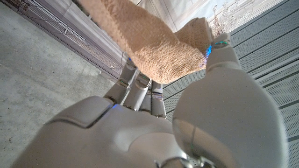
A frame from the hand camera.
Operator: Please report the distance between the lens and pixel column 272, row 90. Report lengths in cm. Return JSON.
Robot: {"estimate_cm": 96.4}
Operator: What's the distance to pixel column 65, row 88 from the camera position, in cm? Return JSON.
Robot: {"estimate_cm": 56.9}
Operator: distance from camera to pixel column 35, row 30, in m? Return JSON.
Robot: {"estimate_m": 0.565}
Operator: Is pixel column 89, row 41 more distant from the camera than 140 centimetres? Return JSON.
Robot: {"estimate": false}
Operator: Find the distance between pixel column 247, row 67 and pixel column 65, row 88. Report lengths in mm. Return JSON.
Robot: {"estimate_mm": 1667}
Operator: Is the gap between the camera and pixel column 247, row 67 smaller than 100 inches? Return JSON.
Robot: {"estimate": true}
